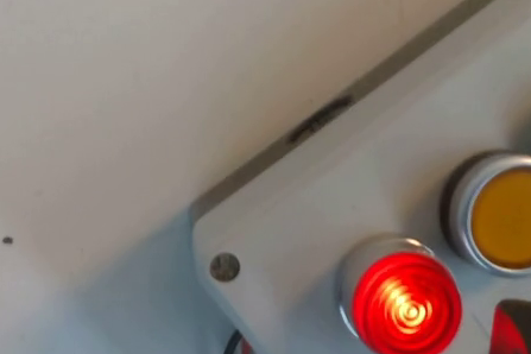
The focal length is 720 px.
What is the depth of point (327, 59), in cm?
22.7
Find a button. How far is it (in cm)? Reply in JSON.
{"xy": [509, 207], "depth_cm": 16.4}
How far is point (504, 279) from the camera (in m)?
0.178
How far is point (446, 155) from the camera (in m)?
0.170
